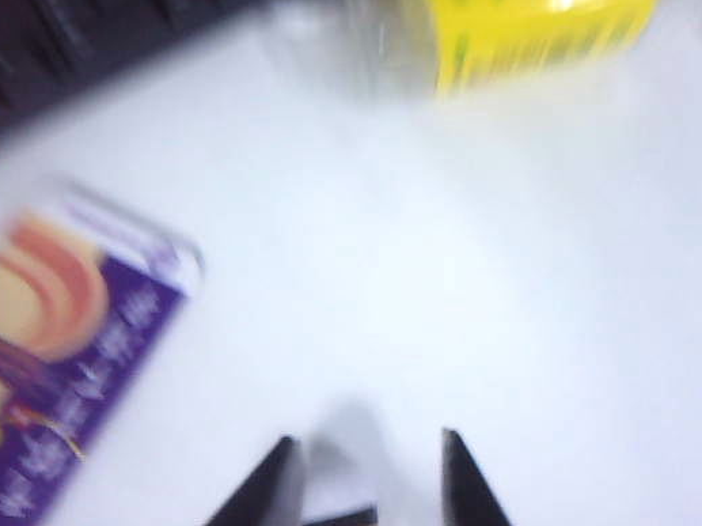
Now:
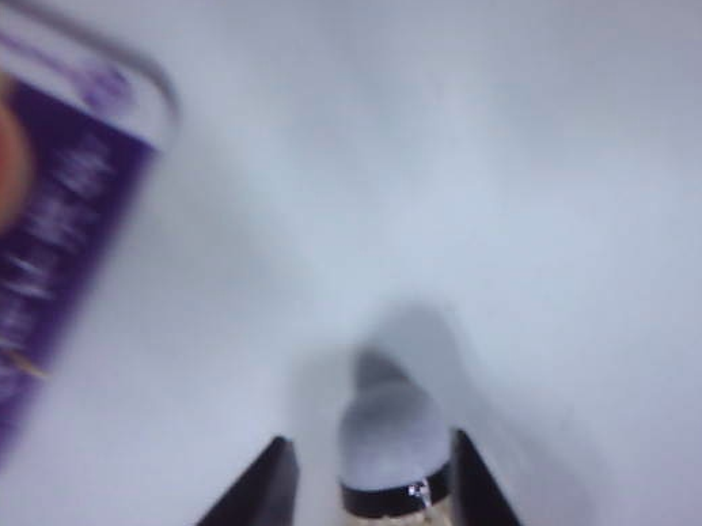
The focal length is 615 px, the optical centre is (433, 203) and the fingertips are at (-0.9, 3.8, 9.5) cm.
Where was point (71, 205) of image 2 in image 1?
[127, 333]
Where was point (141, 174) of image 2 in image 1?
[176, 312]
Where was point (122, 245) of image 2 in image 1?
[155, 362]
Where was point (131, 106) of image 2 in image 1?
[176, 270]
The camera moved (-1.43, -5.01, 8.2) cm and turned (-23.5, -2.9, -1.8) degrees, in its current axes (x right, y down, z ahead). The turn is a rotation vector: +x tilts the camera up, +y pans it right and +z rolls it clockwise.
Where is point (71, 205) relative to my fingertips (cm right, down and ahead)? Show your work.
Same point in image 1: (127, 333)
Lens distortion: small
Corrected for the turn = (127, 333) rotated by (23.5, 2.9, 1.8) degrees = (165, 68)
Parallax in y = 68 - 205 = -137 px
Pixels from centre = 68 - 203 = -135 px
Depth = (focal length * move down - pixels from centre * move ahead) / parallax = (615 * (-5.01) - (-135) * 8.2) / (-137) = (-3081.15 - (-1107)) / (-137) = -1974.15 / (-137) = 14.4 cm
Right of the camera = (x - centre x) * depth / focal length = (71 - 433) * 14.4 / 615 = -8.5 cm
Down from the camera = (y - centre y) * depth / focal length = (205 - 203) * 14.4 / 615 = 0.0 cm
Offset = (right, down, depth) - fingertips = (-8.5, 0.0, 14.4) - (-0.9, 3.8, 9.5) = (-7.6, -3.8, 4.9) cm
Between the fingers? no
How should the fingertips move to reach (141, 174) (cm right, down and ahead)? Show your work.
Same point in image 1: (176, 312)
Lens distortion: small
Corrected for the turn = (176, 312) rotated by (23.5, 2.9, 1.8) degrees = (209, 49)
Parallax in y = 49 - 174 = -125 px
Pixels from centre = 49 - 203 = -154 px
Depth = (focal length * move down - pixels from centre * move ahead) / parallax = (615 * (-5.01) - (-154) * 8.2) / (-125) = (-3081.15 - (-1262.8)) / (-125) = -1818.35 / (-125) = 14.5 cm
Right of the camera = (x - centre x) * depth / focal length = (141 - 433) * 14.5 / 615 = -6.9 cm
Down from the camera = (y - centre y) * depth / focal length = (174 - 203) * 14.5 / 615 = -0.7 cm
Offset = (right, down, depth) - fingertips = (-6.9, -0.7, 14.5) - (-0.9, 3.8, 9.5) = (-6.0, -4.5, 5.0) cm
Between the fingers? no
